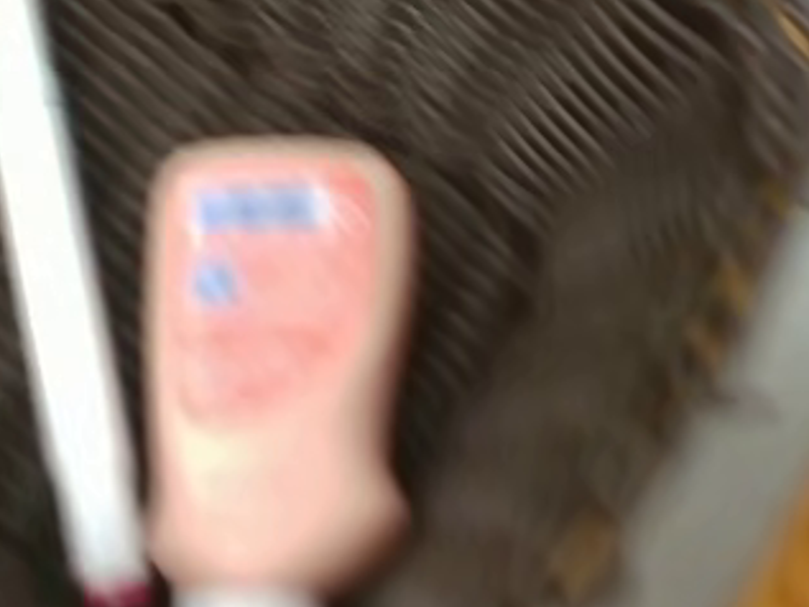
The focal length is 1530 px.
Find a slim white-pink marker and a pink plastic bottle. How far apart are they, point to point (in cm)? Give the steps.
Slim white-pink marker: at (57, 299), depth: about 33.1 cm
Pink plastic bottle: at (271, 350), depth: about 30.4 cm
Offset across the image: about 4.9 cm
Depth offset = 33.1 - 30.4 = 2.7 cm
Total distance = sqrt(offset across the image^2 + depth offset^2) = sqrt(4.9^2 + 2.7^2) = 5.6 cm
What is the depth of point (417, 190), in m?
0.369
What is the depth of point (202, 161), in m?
0.319
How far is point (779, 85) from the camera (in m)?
0.279
